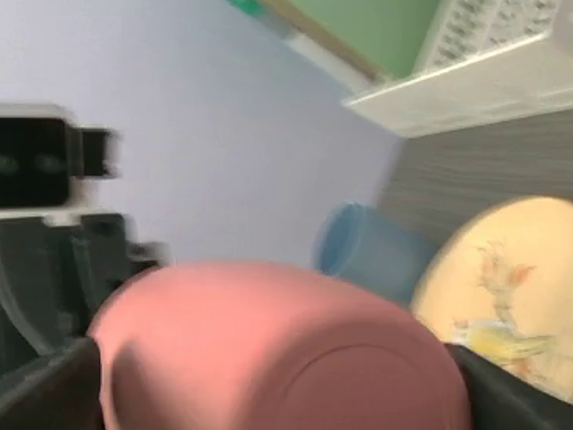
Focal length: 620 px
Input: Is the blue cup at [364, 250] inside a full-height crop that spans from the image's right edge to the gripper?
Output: yes
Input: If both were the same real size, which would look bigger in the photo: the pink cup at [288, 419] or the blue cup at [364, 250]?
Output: the pink cup
